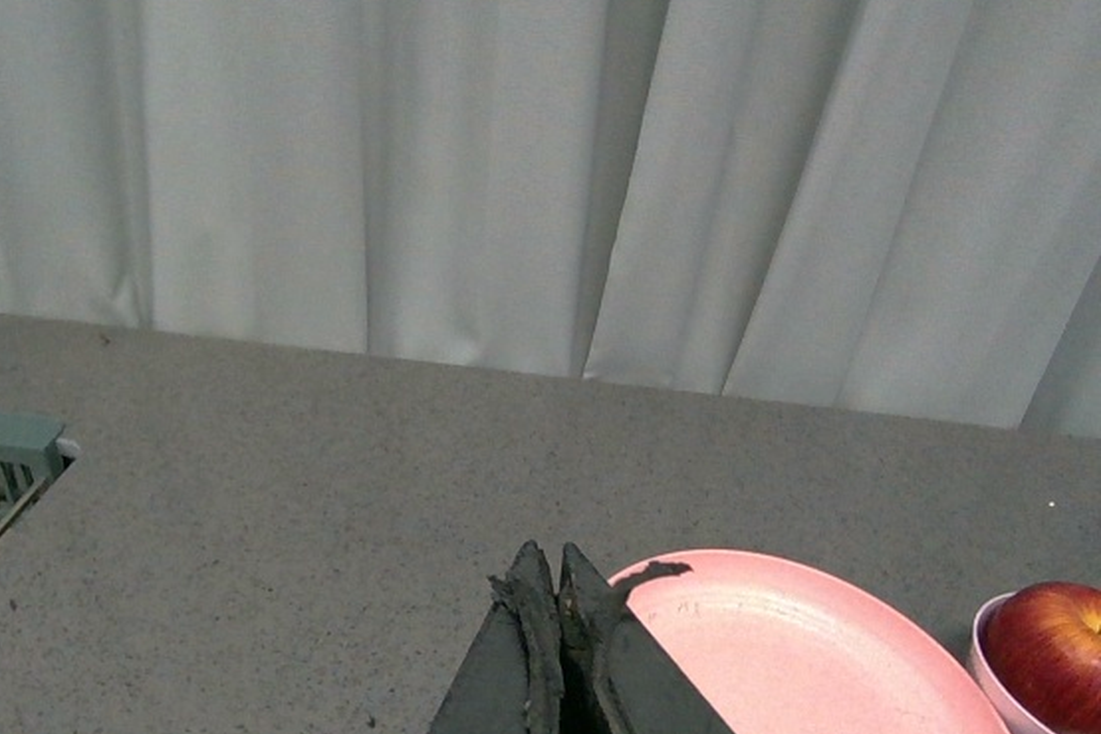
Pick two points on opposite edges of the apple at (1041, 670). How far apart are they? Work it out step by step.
Actual size ~ 7.0 cm
Endpoints: (1041, 584), (1041, 721)
Apparent size = 721 - 584 = 137 px
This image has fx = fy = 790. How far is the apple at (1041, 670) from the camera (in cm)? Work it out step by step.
Depth = focal length * actual size / apparent size = 790 * 7.0 / 137 = 40.4 cm
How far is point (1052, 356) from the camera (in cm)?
65.5
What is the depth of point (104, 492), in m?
0.555
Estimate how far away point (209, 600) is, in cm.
47.3
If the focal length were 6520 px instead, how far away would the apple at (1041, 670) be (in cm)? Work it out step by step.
Depth = focal length * actual size / apparent size = 6520 * 7.0 / 137 = 333.1 cm
